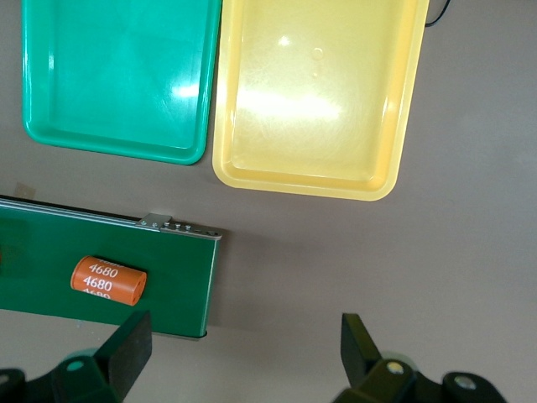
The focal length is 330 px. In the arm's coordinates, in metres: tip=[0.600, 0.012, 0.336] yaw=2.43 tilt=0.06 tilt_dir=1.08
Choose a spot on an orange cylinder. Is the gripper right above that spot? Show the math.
Orange cylinder: pixel (109, 280)
Going straight down, the gripper lands at: (258, 203)
Error right in the picture: about -0.194 m
Error up in the picture: about -0.083 m
Picture right, in the arm's axes = (cos(yaw), sin(yaw)) = (cos(2.43), sin(2.43)) = (-0.757, 0.653)
Picture up, in the arm's axes = (-sin(yaw), cos(yaw)) = (-0.653, -0.757)
Move = error right * picture right + error up * picture up = -0.194 * (-0.757, 0.653) + (-0.083) * (-0.653, -0.757) = (0.201, -0.064) m
Goal = tip + move = (0.600, 0.012) + (0.201, -0.064) = (0.801, -0.052) m
Length of the move = sqrt(0.201^2 + (-0.064)^2) = 0.211 m
Lined up (within 0.02 m)? 0.211 >= 0.02, so no
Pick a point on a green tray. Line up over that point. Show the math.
Green tray: pixel (45, 239)
Going straight down, the gripper lands at: (258, 203)
Error right in the picture: about -0.285 m
Error up in the picture: about -0.033 m
Picture right, in the arm's axes = (cos(yaw), sin(yaw)) = (cos(2.43), sin(2.43)) = (-0.757, 0.653)
Picture up, in the arm's axes = (-sin(yaw), cos(yaw)) = (-0.653, -0.757)
Move = error right * picture right + error up * picture up = -0.285 * (-0.757, 0.653) + (-0.033) * (-0.653, -0.757) = (0.237, -0.161) m
Goal = tip + move = (0.600, 0.012) + (0.237, -0.161) = (0.837, -0.149) m
Length of the move = sqrt(0.237^2 + (-0.161)^2) = 0.287 m
Already lined up (within 0.02 m)? 0.287 >= 0.02, so no
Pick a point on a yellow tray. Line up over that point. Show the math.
Yellow tray: pixel (317, 73)
Going straight down, the gripper lands at: (258, 203)
Error right in the picture: about 0.087 m
Error up in the picture: about 0.187 m
Picture right, in the arm's axes = (cos(yaw), sin(yaw)) = (cos(2.43), sin(2.43)) = (-0.757, 0.653)
Picture up, in the arm's axes = (-sin(yaw), cos(yaw)) = (-0.653, -0.757)
Move = error right * picture right + error up * picture up = 0.087 * (-0.757, 0.653) + 0.187 * (-0.653, -0.757) = (-0.188, -0.085) m
Goal = tip + move = (0.600, 0.012) + (-0.188, -0.085) = (0.412, -0.073) m
Length of the move = sqrt((-0.188)^2 + (-0.085)^2) = 0.206 m
Already lined up (within 0.02 m)? 0.206 >= 0.02, so no
